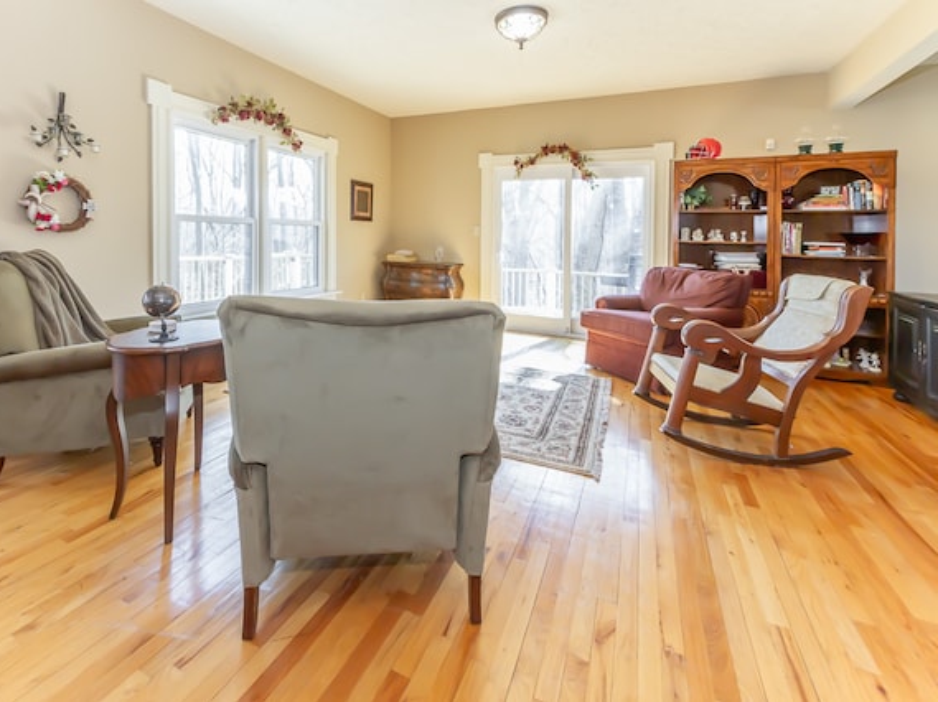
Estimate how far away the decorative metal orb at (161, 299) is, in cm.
214.3
